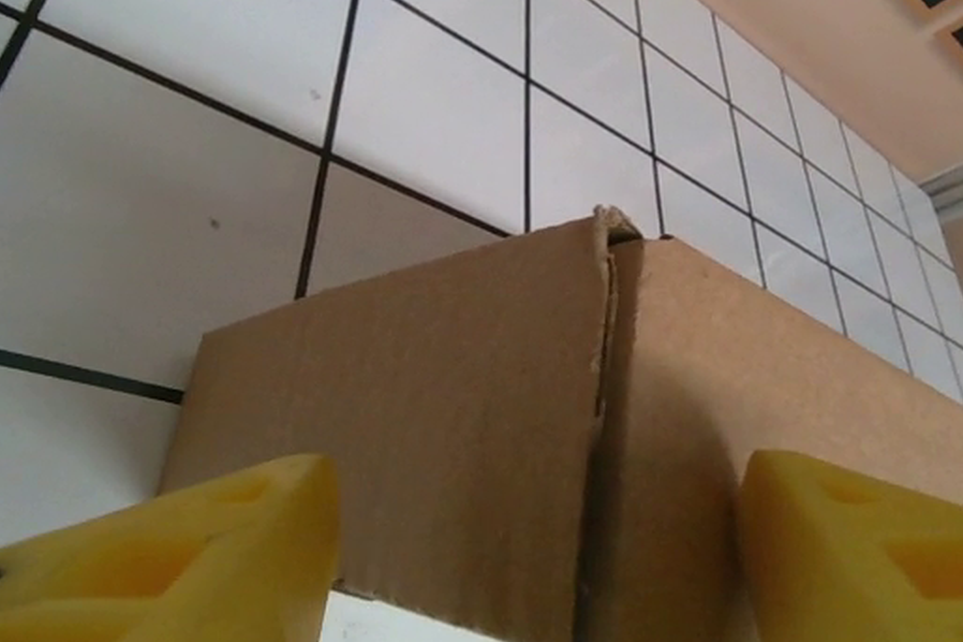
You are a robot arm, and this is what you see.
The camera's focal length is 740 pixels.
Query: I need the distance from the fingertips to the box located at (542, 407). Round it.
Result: 1 centimeter.
